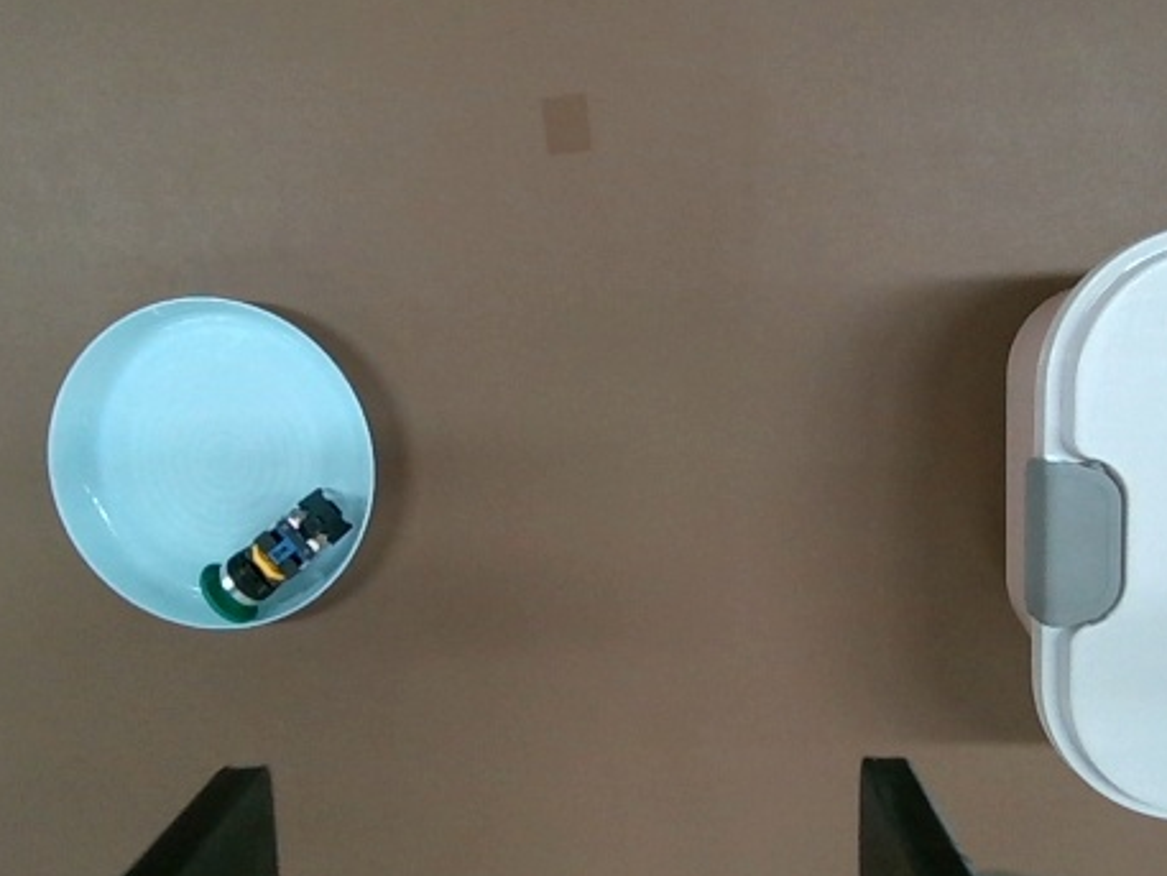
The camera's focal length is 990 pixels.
What does the light blue plate measure across? -> approx. 18.4 centimetres
What's the z-distance of the light blue plate from the camera? -> approx. 55.6 centimetres
